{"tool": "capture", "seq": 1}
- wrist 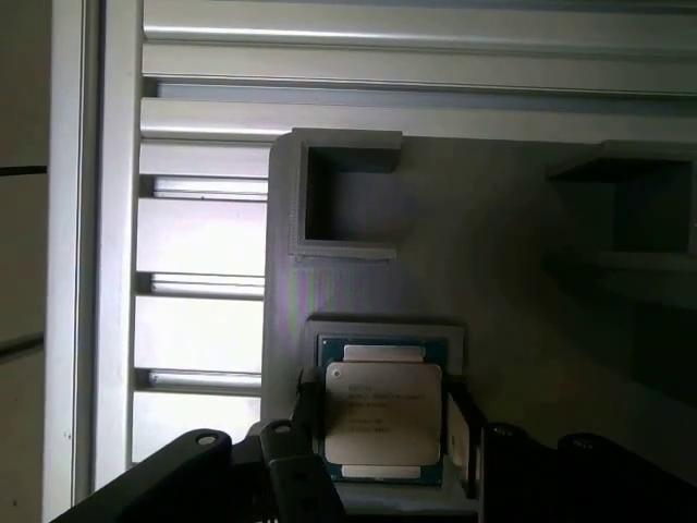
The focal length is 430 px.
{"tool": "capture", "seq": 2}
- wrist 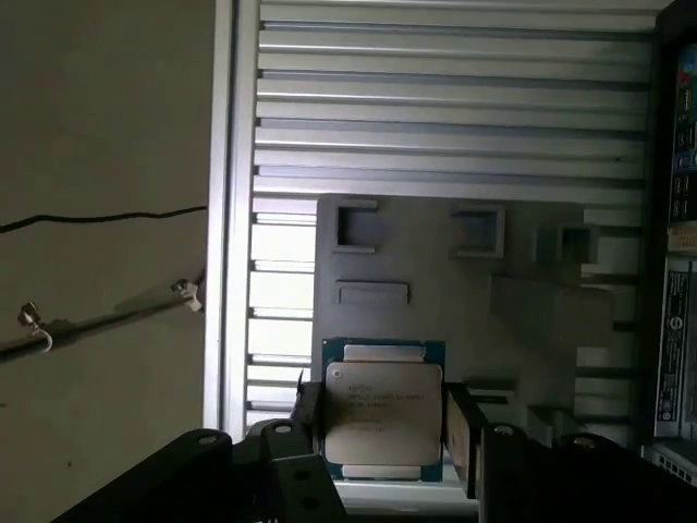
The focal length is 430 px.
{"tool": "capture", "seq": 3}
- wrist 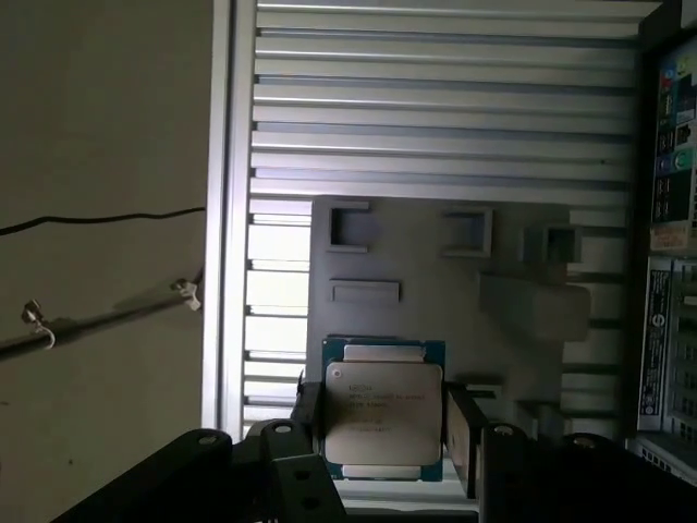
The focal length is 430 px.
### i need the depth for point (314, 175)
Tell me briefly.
In camera coordinates, point (314, 175) has a depth of 0.369 metres.

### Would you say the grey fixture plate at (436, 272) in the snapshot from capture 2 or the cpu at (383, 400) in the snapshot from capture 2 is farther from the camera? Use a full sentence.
Measured from the camera, the farther of the grey fixture plate at (436, 272) in the snapshot from capture 2 and the cpu at (383, 400) in the snapshot from capture 2 is the grey fixture plate.

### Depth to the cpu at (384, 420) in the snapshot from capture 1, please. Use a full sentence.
From the lens, the cpu at (384, 420) in the snapshot from capture 1 is about 0.155 metres away.

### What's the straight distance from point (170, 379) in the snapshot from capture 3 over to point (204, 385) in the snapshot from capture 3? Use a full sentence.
Measured point to point, point (170, 379) in the snapshot from capture 3 and point (204, 385) in the snapshot from capture 3 are 0.941 metres apart.

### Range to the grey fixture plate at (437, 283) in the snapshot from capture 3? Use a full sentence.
The depth of the grey fixture plate at (437, 283) in the snapshot from capture 3 is 0.363 metres.

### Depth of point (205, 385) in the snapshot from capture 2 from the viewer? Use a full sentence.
Looking through the camera, point (205, 385) in the snapshot from capture 2 is about 0.362 metres away.

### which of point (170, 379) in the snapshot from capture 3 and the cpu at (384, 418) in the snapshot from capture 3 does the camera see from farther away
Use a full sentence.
From the camera's viewpoint, the farther of point (170, 379) in the snapshot from capture 3 and the cpu at (384, 418) in the snapshot from capture 3 is point (170, 379) in the snapshot from capture 3.

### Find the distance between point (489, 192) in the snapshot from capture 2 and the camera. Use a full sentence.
Seen from the camera, point (489, 192) in the snapshot from capture 2 lies at a depth of 0.353 metres.

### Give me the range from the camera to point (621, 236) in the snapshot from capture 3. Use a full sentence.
Point (621, 236) in the snapshot from capture 3 lies at roughly 0.364 metres from the camera.

